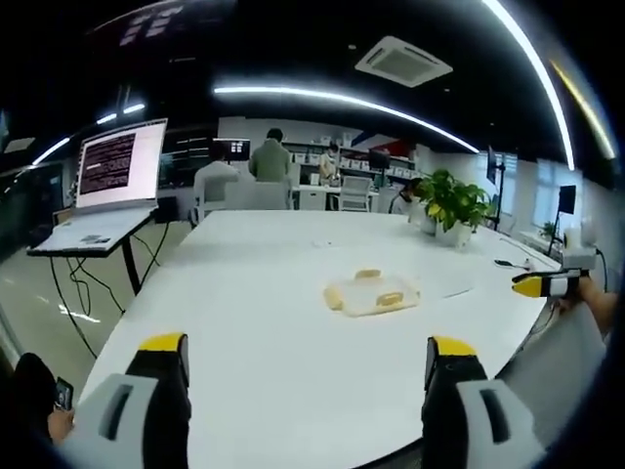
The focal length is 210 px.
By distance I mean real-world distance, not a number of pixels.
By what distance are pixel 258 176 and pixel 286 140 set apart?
3481 millimetres

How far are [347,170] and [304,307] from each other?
20.021 feet

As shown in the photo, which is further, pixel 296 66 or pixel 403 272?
pixel 296 66

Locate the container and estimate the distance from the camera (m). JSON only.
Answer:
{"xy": [372, 292], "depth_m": 0.390}

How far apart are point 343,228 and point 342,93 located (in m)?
4.08

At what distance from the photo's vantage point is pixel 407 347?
26.2 cm

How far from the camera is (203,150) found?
431.2 centimetres

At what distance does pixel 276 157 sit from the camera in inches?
100.84

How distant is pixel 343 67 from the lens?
8.493 ft

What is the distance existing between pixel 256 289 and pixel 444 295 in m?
0.43

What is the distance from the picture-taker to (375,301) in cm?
36.1

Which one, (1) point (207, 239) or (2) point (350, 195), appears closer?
(1) point (207, 239)

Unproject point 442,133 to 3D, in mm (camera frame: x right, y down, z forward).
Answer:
(3567, -2914, 4103)

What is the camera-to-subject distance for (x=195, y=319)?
0.29 metres

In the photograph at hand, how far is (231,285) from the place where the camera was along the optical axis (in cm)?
40.7

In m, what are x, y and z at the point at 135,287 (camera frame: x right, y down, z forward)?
(-0.593, 0.155, 0.499)

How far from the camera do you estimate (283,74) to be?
293.6 cm

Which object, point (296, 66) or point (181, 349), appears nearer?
point (181, 349)
